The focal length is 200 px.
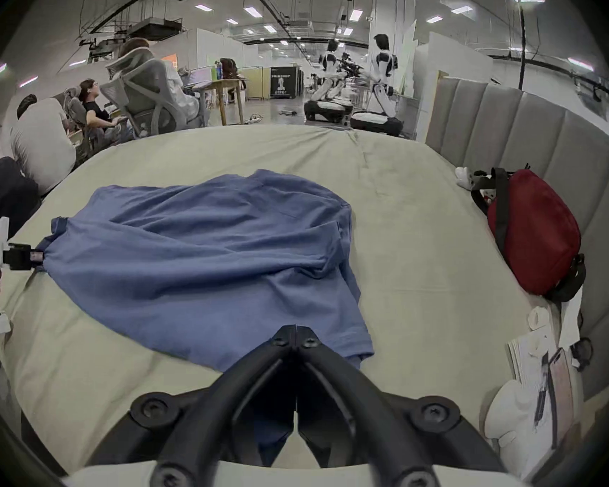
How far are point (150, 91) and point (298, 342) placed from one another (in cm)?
133.1

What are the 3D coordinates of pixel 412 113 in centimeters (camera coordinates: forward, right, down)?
(231.4, 161.8, -192.0)

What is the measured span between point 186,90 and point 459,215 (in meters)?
1.453

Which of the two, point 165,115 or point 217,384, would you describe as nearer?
point 217,384

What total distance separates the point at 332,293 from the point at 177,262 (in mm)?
173

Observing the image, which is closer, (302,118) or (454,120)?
(454,120)

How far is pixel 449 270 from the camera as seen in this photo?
23.4cm

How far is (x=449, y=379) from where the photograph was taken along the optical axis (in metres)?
0.133

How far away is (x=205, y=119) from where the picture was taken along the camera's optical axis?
1187mm

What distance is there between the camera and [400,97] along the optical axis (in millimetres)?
2371

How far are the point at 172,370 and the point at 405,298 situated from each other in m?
0.247

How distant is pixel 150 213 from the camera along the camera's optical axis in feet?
0.887

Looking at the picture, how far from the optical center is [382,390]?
135 millimetres

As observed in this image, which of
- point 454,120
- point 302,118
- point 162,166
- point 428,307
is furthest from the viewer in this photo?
point 302,118

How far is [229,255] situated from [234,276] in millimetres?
28

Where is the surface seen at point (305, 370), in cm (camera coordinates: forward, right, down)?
(7.6, 0.1, 5.5)

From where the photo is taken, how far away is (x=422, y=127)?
217.5 cm

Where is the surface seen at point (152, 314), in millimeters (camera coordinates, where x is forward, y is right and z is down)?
(160, -154, 74)

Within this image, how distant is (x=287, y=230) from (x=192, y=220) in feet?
0.455

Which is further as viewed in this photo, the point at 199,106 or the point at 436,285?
the point at 199,106

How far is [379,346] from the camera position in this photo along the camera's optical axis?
0.166 m

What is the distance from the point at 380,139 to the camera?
2.257 ft

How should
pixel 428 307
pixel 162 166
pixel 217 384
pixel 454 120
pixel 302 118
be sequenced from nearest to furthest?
1. pixel 217 384
2. pixel 428 307
3. pixel 162 166
4. pixel 454 120
5. pixel 302 118
